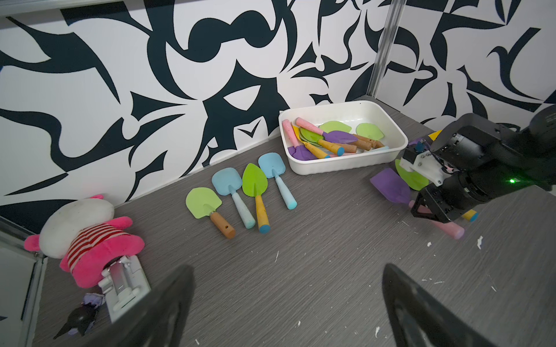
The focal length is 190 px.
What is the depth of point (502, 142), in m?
0.260
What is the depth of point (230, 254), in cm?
42.7
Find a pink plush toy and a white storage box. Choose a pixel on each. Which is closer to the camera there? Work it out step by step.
Pink plush toy: pixel (78, 236), depth: about 37.8 cm
White storage box: pixel (362, 111), depth: about 69.7 cm
Comparison: 37.8 < 69.7
Answer: pink plush toy
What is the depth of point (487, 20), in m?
0.527
